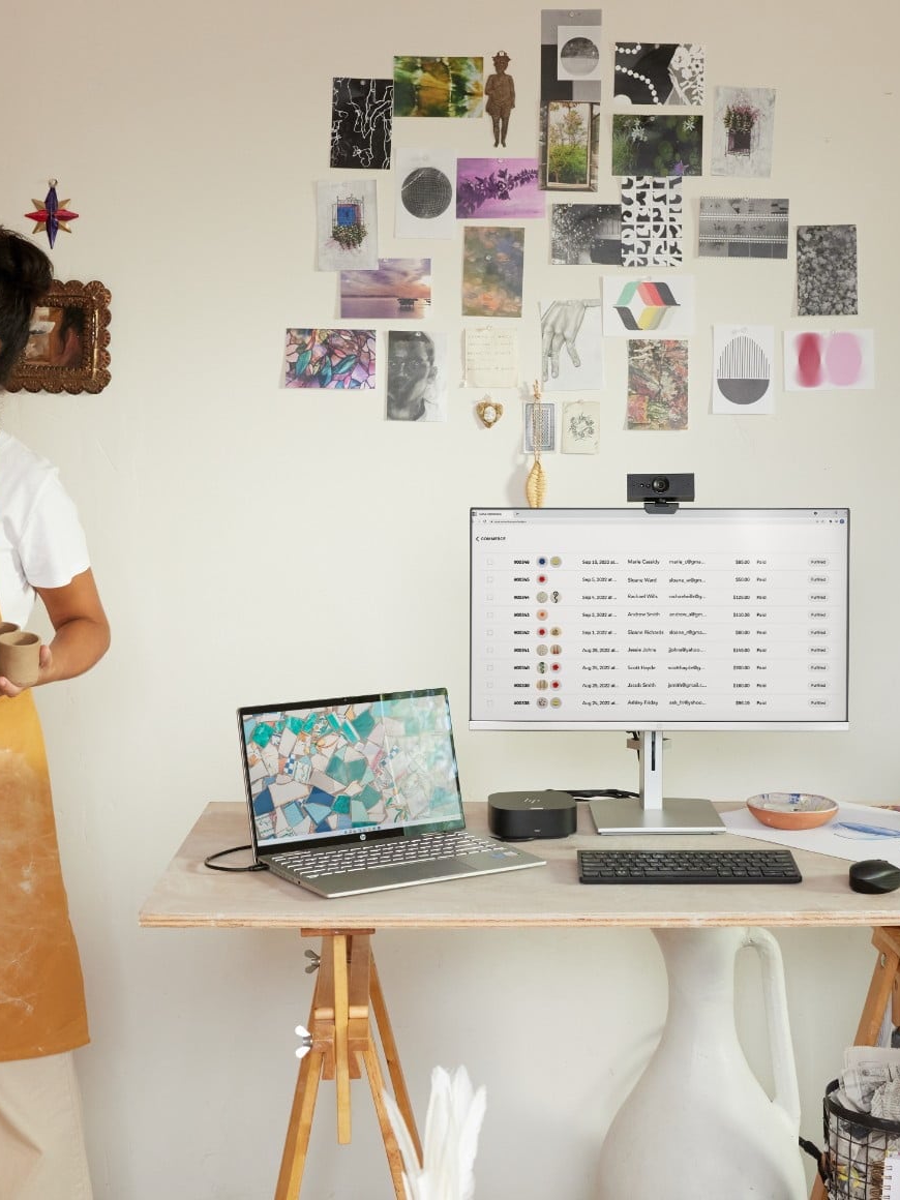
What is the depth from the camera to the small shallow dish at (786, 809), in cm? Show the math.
Edges: (746, 806), (838, 810)
Physical size across the line of sight ≈ 13.8 cm
Size in pixels = sqrt((838 - 746)^2 + (810 - 806)^2) = 92 px
Focal length ≈ 1770 px
Distance from the camera = focal length * physical size / size in pixels = 1770 * 13.8 / 92 = 265.5 cm
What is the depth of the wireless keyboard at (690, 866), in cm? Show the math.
Edges: (577, 866), (797, 866)
Physical size across the line of sight ≈ 29.9 cm
Size in pixels = 797 - 577 = 220 px
Distance from the camera = focal length * physical size / size in pixels = 1770 * 29.9 / 220 = 240.6 cm
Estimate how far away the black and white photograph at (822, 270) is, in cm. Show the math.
Edges: (826, 224), (826, 316)
Physical size across the line of sight ≈ 15.1 cm
Size in pixels = 316 - 224 = 92 px
Distance from the camera = focal length * physical size / size in pixels = 1770 * 15.1 / 92 = 290.5 cm
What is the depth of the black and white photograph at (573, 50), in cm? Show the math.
Edges: (573, 10), (573, 101)
Physical size across the line of sight ≈ 15.1 cm
Size in pixels = 101 - 10 = 91 px
Distance from the camera = focal length * physical size / size in pixels = 1770 * 15.1 / 91 = 293.7 cm
